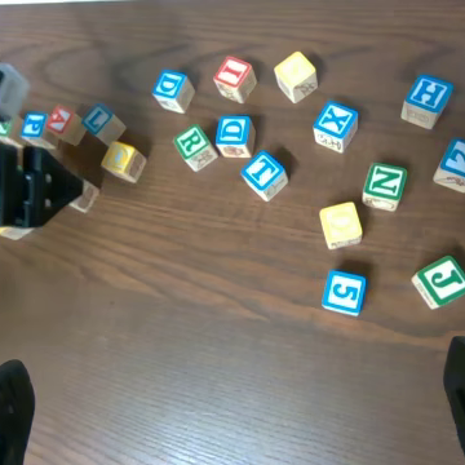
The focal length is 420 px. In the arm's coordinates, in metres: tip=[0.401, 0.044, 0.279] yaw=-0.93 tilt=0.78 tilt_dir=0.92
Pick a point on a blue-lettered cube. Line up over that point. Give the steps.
Blue-lettered cube: at (430, 91)
Where the gripper would land: (313, 371)
Gap right in the picture ≈ 0.116 m
Gap up in the picture ≈ 0.233 m
Picture right, in the arm's axes = (cos(yaw), sin(yaw)) = (cos(-0.93), sin(-0.93)) = (0.598, -0.802)
Picture up, in the arm's axes = (-sin(yaw), cos(yaw)) = (0.802, 0.598)
Move = gap right × picture right + gap up × picture up = 0.116 × (0.598, -0.802) + 0.233 × (0.802, 0.598) = (0.256, 0.046) m
Goal = tip + move = (0.401, 0.044) + (0.256, 0.046) = (0.657, 0.090) m
Distance to move = √(0.256² + 0.046²) = 0.260 m
Lined up already (within 0.02 m)? 0.260 ≥ 0.02, so no
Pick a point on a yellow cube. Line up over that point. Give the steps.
Yellow cube: at (339, 215)
Where the gripper would land: (313, 371)
Gap right in the picture ≈ 0.031 m
Gap up in the picture ≈ 0.127 m
Picture right, in the arm's axes = (cos(yaw), sin(yaw)) = (cos(-0.93), sin(-0.93)) = (0.598, -0.802)
Picture up, in the arm's axes = (-sin(yaw), cos(yaw)) = (0.802, 0.598)
Move = gap right × picture right + gap up × picture up = 0.031 × (0.598, -0.802) + 0.127 × (0.802, 0.598) = (0.120, 0.051) m
Goal = tip + move = (0.401, 0.044) + (0.120, 0.051) = (0.521, 0.095) m
Distance to move = √(0.120² + 0.051²) = 0.130 m
Lined up already (within 0.02 m)? 0.130 ≥ 0.02, so no
